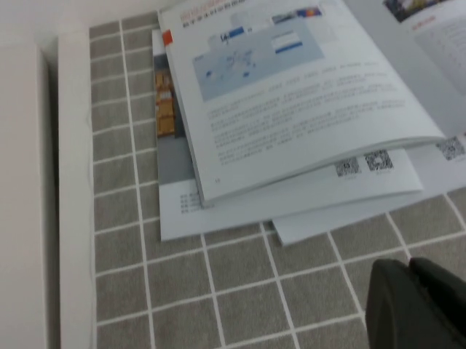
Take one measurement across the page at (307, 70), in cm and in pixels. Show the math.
Actual size ≈ 20.2 cm
Edges: (183, 105), (379, 51)
Apparent size = √((379 − 183)² + (105 − 51)²) = 203 px
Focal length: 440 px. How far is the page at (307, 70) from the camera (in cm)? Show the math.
Depth = focal length × actual size / apparent size = 440 × 20.2 / 203 = 43.8 cm
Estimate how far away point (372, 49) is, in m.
0.439
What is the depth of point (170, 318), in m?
0.329
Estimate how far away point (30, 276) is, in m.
0.368
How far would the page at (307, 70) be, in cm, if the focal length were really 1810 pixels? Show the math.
Depth = focal length × actual size / apparent size = 1810 × 20.2 / 203 = 180.1 cm
